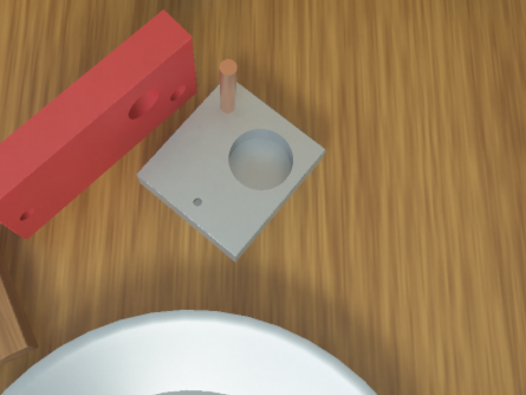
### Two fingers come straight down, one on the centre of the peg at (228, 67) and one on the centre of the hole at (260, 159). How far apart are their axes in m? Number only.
0.04

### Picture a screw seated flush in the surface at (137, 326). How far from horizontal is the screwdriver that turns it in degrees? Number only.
65

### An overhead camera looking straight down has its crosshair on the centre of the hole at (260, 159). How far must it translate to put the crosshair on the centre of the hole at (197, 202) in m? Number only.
0.04

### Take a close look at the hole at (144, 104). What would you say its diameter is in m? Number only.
0.02

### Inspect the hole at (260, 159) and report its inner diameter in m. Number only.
0.04

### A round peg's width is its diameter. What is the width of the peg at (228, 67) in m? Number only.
0.01

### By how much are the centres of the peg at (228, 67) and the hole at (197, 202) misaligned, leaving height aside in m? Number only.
0.06

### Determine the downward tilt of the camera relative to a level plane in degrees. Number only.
74

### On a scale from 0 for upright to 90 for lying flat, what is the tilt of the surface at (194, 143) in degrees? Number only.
90

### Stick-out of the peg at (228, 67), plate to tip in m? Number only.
0.05

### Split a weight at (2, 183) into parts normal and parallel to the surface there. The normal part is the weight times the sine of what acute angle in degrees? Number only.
90

